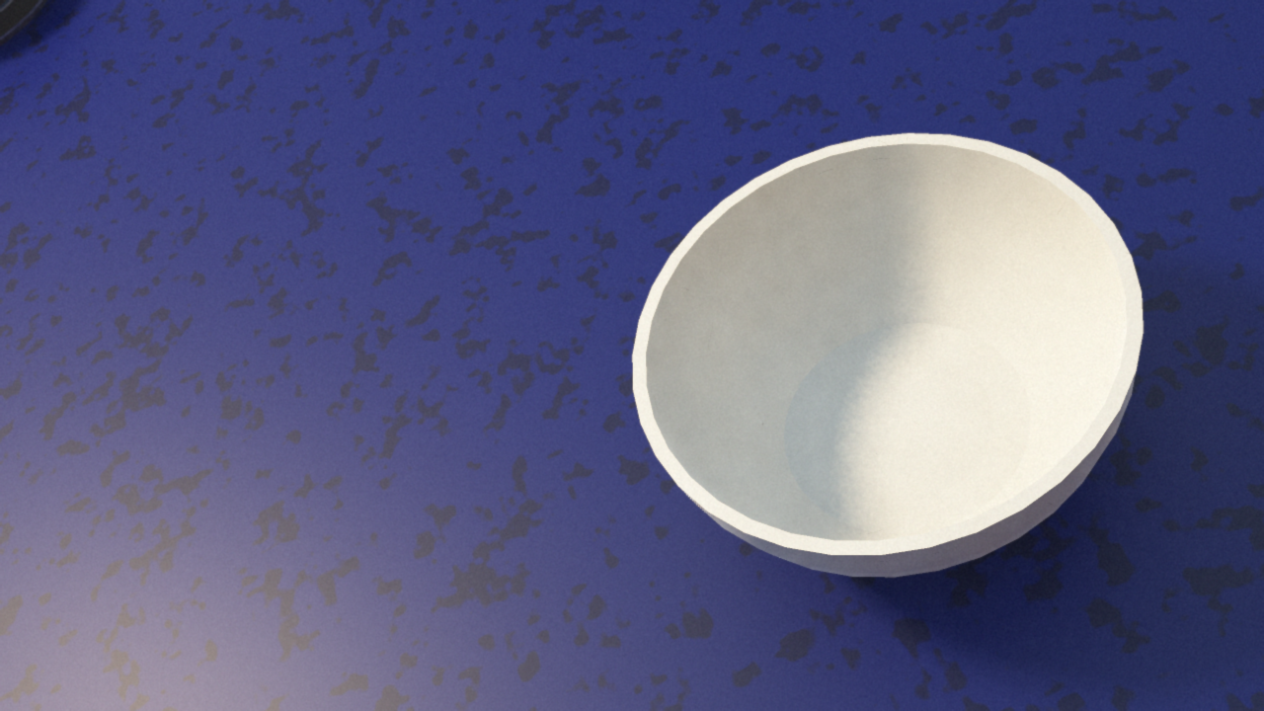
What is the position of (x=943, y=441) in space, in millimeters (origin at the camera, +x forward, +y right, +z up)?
(318, 70, -19)

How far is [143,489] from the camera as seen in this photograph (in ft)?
1.286

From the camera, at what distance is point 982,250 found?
12.80 inches

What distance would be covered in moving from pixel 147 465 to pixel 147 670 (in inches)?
2.52

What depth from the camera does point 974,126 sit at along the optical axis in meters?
0.372

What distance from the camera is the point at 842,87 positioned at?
0.394 meters

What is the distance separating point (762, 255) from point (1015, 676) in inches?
4.34

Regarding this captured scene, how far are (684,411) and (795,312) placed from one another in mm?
42

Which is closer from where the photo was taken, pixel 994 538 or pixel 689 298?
pixel 994 538

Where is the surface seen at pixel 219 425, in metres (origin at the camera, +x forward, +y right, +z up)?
(0.397, -0.115, -0.019)

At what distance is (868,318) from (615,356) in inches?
2.63

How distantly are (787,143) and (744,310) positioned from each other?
0.074 meters

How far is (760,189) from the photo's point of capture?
324 mm

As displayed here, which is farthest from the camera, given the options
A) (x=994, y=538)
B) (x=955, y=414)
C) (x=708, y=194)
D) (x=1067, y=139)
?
(x=708, y=194)

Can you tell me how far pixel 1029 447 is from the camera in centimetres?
30.9

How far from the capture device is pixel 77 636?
0.370 meters

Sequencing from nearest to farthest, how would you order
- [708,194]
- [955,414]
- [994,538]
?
1. [994,538]
2. [955,414]
3. [708,194]

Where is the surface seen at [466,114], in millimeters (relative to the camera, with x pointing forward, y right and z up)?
(438, -51, 75)

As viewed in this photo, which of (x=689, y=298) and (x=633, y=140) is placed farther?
(x=633, y=140)

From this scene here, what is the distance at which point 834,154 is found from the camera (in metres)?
0.322

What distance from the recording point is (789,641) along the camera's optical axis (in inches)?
12.08

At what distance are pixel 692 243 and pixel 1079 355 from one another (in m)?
0.088
